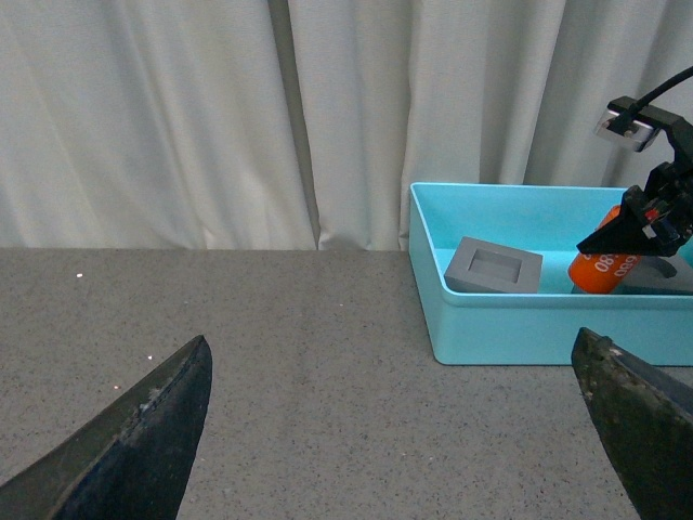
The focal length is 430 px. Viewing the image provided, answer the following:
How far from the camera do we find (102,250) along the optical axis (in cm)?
61.5

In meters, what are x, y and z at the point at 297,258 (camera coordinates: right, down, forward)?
(-0.069, -0.011, 0.614)

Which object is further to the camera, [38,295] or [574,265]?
[38,295]

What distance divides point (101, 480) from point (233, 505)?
0.308 meters

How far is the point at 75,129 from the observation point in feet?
1.687

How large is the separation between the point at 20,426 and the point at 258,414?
20.7 centimetres

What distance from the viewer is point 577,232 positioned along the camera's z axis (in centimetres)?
62.5

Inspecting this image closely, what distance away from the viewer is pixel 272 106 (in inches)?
19.82

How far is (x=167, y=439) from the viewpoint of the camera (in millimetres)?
78

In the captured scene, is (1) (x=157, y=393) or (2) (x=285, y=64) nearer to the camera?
(1) (x=157, y=393)

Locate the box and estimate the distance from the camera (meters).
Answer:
(520,320), 0.402 meters

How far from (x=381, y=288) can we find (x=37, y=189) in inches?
18.58

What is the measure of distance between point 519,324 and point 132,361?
387mm

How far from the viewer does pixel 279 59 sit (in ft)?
1.625

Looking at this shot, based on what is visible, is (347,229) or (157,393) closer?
(157,393)

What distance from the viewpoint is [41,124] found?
1.694ft

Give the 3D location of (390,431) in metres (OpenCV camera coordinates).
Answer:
(0.039, 0.147, 0.383)

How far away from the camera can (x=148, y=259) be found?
600 millimetres
